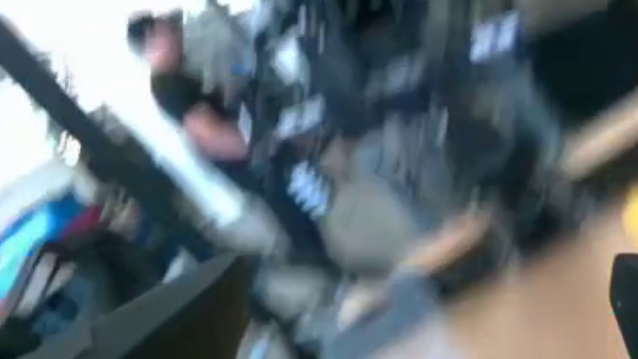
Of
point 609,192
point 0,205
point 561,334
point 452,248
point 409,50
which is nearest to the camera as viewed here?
point 409,50

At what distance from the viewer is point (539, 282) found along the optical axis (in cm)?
59.7

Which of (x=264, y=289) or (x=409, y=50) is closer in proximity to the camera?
(x=409, y=50)

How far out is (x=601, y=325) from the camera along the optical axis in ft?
1.58

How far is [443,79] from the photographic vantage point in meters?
0.37

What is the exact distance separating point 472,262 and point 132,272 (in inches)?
78.96

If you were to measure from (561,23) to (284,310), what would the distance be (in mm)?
2167

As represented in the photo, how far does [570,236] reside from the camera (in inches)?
24.59

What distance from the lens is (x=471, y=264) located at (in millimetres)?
689

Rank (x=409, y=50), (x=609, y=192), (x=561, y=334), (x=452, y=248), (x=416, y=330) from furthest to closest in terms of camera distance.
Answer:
(x=452, y=248), (x=416, y=330), (x=609, y=192), (x=561, y=334), (x=409, y=50)

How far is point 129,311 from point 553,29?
8.755ft

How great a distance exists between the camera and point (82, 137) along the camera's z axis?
671 mm

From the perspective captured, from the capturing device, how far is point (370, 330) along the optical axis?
2.259 feet

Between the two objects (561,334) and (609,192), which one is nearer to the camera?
(561,334)

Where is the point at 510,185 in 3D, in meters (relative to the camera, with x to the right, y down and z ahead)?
(0.235, 0.007, 0.650)

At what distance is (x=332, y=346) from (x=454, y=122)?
31.4 centimetres

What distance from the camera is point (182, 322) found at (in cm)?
7.8

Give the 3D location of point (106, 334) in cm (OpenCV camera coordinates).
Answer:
(-2.6, 1.9, 7.1)

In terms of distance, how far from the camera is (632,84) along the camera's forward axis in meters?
2.31

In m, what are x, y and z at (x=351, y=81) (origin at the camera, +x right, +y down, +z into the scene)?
(0.024, -0.069, 0.385)

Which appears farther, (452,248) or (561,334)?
(452,248)

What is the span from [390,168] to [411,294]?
139.4cm

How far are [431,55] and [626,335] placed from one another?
29.6 cm
